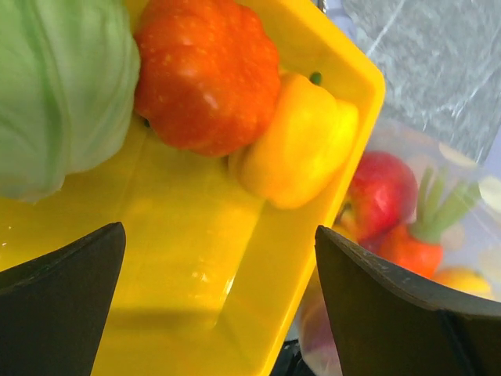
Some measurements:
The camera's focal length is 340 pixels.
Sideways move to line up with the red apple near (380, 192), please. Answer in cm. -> 12.4cm to the right
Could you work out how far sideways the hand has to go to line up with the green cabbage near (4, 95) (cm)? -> 5.8cm to the left
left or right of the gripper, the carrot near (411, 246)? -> right
